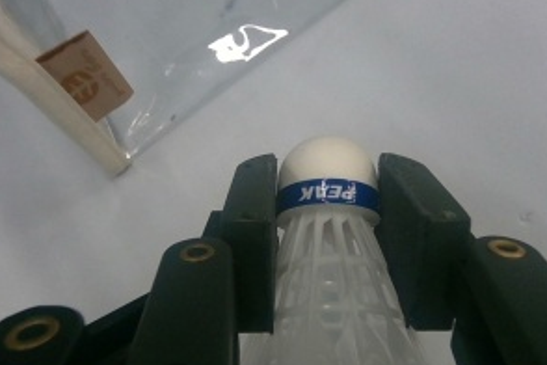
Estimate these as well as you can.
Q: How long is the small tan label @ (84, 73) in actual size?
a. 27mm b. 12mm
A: a
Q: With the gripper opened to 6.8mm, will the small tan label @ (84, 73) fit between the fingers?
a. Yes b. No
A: b
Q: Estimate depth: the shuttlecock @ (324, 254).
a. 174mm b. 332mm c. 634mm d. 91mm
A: d
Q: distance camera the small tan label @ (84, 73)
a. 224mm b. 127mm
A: b
